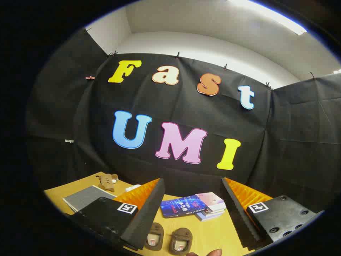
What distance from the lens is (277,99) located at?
85.4 cm

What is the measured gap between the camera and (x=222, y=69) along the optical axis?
105.5cm

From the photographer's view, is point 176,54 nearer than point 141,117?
No

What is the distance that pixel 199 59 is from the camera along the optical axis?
115.1 cm

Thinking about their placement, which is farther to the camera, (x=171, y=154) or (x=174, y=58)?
(x=174, y=58)

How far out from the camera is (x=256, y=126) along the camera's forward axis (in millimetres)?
931

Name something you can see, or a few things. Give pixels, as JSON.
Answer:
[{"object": "wooden table", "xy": [213, 233]}]

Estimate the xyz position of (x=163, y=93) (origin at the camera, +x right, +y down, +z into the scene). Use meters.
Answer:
(-0.072, -0.354, 1.007)

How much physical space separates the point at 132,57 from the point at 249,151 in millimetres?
1749

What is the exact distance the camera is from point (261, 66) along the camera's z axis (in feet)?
4.993

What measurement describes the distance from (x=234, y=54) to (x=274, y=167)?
2279 millimetres

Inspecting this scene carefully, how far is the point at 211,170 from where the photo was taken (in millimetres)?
888

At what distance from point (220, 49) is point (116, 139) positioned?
2372mm

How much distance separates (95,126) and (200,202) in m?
1.161

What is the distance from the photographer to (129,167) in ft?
3.053

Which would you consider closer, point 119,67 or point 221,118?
point 221,118

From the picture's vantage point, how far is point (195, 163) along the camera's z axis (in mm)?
898

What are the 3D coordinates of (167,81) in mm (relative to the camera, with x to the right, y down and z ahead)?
(-51, -504, 1036)
